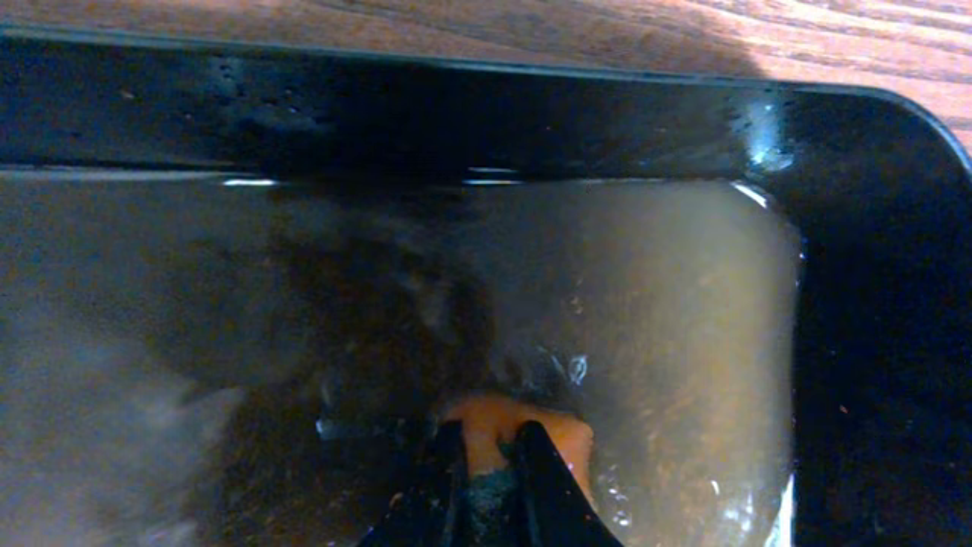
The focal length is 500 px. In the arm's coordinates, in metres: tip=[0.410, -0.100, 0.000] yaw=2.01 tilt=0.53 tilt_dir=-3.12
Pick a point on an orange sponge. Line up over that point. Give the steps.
Orange sponge: at (509, 426)
Spot straight below the gripper: (485, 449)
Offset right in the picture ~ 0.003 m
Offset up in the picture ~ 0.005 m
Picture right, in the arm's axes = (cos(yaw), sin(yaw)) = (cos(2.01), sin(2.01)) = (-0.425, 0.905)
Picture up, in the arm's axes = (-sin(yaw), cos(yaw)) = (-0.905, -0.425)
Move = offset right * picture right + offset up * picture up = 0.003 * (-0.425, 0.905) + 0.005 * (-0.905, -0.425) = (-0.006, 0.001) m
New position = tip + move = (0.410, -0.100) + (-0.006, 0.001) = (0.404, -0.099) m
Distance to move = sqrt((-0.006)**2 + 0.001**2) = 0.006 m
Already lined up (within 0.02 m)? 0.006 < 0.02, so yes
